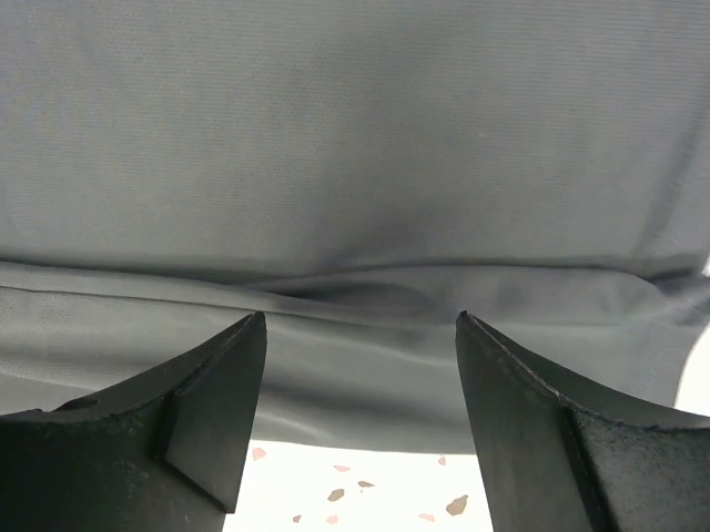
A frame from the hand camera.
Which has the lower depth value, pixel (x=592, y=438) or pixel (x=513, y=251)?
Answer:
pixel (x=592, y=438)
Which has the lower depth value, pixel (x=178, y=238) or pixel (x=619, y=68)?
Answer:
pixel (x=619, y=68)
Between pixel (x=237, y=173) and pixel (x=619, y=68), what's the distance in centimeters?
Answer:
13 centimeters
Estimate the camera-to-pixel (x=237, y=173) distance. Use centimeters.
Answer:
15 centimeters
